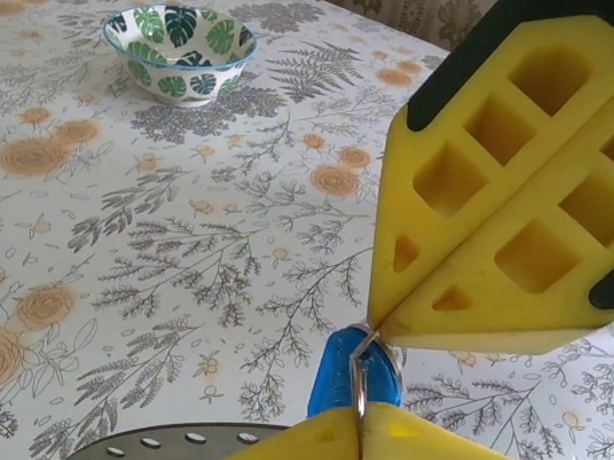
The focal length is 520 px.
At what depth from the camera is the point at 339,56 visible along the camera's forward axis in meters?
0.595

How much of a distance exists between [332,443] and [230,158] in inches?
14.25

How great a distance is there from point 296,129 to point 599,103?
1.311ft

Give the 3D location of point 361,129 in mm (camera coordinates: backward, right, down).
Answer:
(-485, 52, -94)

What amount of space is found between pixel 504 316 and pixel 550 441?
0.768 feet

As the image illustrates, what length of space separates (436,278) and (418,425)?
0.079 feet

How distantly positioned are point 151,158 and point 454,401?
279 millimetres

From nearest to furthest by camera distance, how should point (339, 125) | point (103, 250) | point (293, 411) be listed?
point (293, 411) < point (103, 250) < point (339, 125)

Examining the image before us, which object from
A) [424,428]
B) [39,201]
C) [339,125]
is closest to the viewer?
[424,428]

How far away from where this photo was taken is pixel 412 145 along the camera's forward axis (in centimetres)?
9.0

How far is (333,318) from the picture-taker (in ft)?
1.029

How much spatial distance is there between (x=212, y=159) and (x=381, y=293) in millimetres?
343

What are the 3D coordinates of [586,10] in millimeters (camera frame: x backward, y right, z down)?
(-82, 46, -36)

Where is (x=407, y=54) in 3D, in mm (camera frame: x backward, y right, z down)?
(-632, 123, -215)

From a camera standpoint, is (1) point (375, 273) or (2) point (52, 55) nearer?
(1) point (375, 273)

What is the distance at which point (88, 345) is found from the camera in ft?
0.921

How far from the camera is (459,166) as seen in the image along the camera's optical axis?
0.292 ft

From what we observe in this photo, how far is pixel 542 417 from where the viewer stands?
0.279 meters

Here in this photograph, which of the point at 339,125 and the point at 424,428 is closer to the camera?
the point at 424,428

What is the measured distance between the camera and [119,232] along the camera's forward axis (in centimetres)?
34.5

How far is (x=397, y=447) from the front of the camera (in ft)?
0.239

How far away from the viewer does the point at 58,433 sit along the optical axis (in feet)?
0.803

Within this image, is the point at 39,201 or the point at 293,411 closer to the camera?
the point at 293,411
